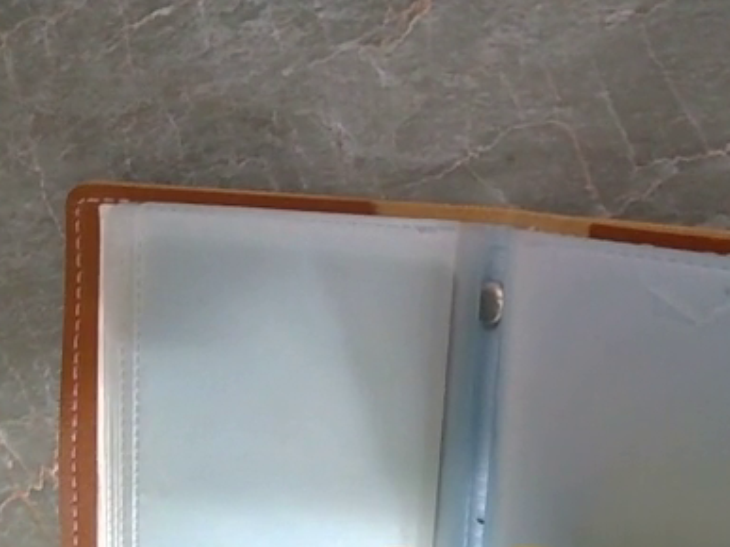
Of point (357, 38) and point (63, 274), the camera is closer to point (357, 38).
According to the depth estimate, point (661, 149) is 11.0 centimeters from the camera.
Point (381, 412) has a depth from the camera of 11.6 centimeters.
